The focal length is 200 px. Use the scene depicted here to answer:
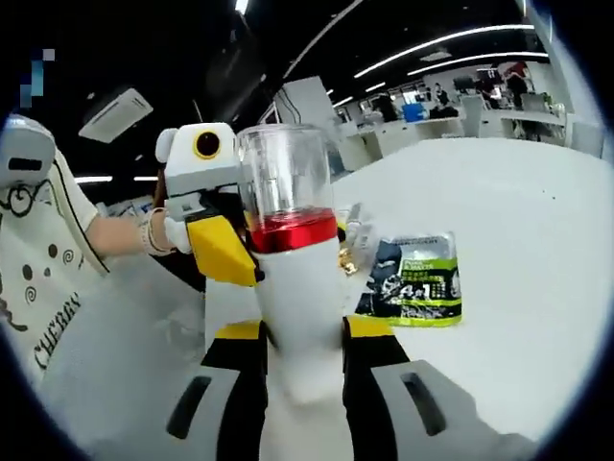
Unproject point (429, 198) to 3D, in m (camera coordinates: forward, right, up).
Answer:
(0.359, 0.259, 0.069)

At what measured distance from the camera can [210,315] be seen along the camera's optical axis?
30.7 cm

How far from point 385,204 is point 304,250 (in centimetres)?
39.0

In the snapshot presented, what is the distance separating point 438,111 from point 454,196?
2333mm

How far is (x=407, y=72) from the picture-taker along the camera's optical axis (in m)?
3.63

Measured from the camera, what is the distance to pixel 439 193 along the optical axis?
0.36 metres

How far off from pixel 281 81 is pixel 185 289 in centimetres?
493.6

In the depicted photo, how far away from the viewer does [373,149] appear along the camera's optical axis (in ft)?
11.23

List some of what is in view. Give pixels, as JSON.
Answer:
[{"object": "white table", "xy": [537, 220]}]

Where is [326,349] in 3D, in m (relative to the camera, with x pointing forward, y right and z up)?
(0.089, 0.011, -0.058)

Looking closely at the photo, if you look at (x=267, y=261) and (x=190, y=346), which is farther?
(x=190, y=346)

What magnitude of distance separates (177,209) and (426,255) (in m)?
0.28

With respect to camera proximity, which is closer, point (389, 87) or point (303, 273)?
point (303, 273)

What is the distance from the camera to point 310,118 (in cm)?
406.5

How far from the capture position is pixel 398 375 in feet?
0.18

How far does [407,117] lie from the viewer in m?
2.09

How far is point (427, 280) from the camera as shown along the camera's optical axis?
197mm

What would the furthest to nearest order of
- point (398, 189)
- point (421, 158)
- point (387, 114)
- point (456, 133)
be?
point (387, 114)
point (456, 133)
point (421, 158)
point (398, 189)
